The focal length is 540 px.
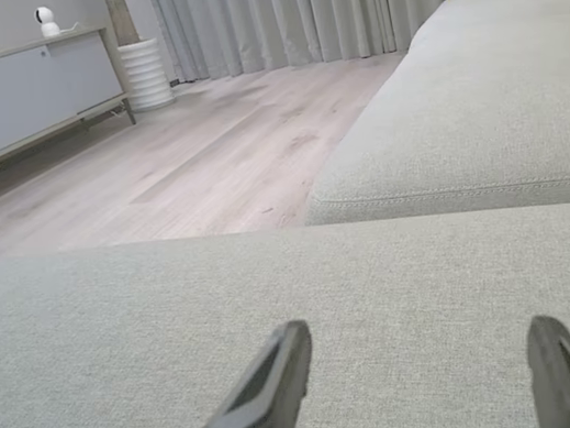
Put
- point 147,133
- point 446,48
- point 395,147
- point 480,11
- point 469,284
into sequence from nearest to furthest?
point 469,284
point 395,147
point 446,48
point 480,11
point 147,133

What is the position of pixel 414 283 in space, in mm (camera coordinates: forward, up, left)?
(336, -43, -81)

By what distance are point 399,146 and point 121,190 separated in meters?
1.653

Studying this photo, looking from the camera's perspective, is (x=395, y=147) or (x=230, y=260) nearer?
(x=230, y=260)

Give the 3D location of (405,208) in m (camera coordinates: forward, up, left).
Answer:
(0.613, 0.008, -0.136)

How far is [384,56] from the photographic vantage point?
11.859 ft

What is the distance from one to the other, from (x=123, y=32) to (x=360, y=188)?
128.58 inches

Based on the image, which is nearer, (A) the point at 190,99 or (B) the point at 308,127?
(B) the point at 308,127

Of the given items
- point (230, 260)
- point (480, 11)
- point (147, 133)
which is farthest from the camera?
point (147, 133)

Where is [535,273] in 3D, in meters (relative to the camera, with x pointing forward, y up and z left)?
(0.313, -0.035, -0.154)

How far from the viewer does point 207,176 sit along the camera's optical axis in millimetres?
2078

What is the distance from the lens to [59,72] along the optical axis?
284.5 centimetres

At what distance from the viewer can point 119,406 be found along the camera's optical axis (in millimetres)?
311

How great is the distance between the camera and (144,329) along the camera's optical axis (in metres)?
0.379

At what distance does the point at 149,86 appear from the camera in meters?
3.524

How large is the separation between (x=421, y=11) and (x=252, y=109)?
1364mm

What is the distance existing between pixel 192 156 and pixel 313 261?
1994 millimetres

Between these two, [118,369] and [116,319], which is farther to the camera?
[116,319]

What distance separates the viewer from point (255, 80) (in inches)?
147.36

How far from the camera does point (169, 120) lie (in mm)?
3173

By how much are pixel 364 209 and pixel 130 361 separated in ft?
1.163

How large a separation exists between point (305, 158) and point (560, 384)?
1.916 meters

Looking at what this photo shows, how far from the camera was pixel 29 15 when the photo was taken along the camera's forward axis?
3068 millimetres
